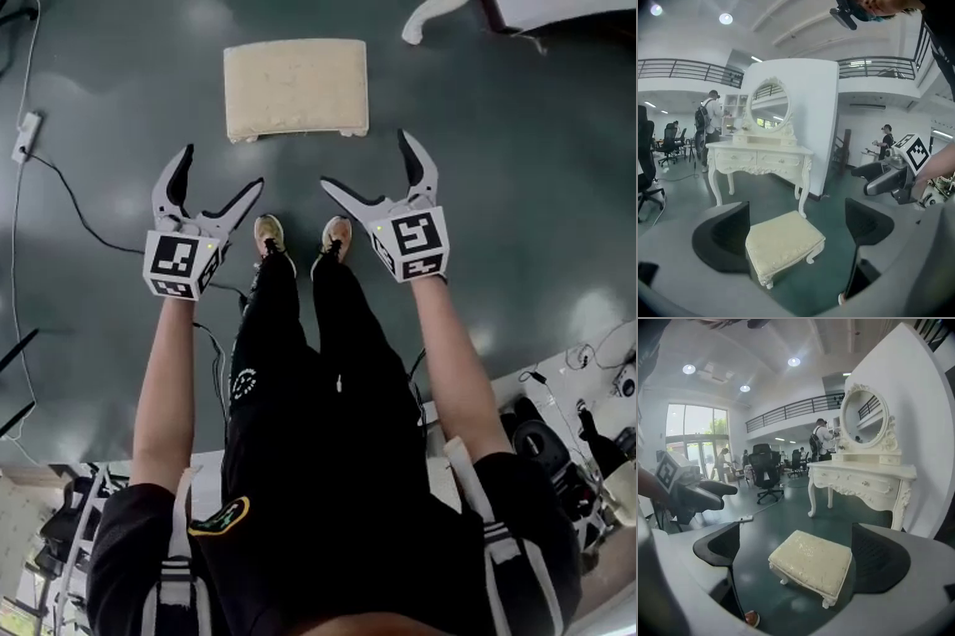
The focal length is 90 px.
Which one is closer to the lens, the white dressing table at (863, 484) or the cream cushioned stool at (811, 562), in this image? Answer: The cream cushioned stool is nearer.
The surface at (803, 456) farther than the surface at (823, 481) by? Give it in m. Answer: It's 3.48 metres farther away.
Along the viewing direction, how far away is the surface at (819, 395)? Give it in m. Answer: Maybe 3.34 metres.
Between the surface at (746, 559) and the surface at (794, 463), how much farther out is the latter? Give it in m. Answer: 3.14 metres.
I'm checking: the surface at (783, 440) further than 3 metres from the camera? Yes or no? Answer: yes
